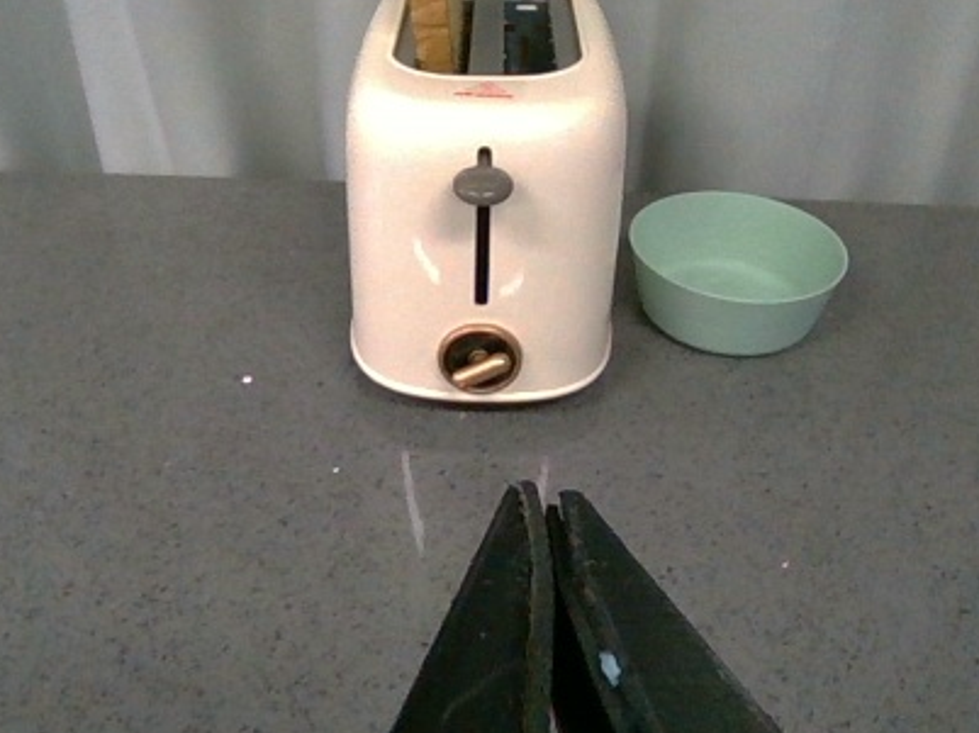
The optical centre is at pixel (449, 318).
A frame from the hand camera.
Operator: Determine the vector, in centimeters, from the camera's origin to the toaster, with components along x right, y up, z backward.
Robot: [1.5, 6.1, -39.6]
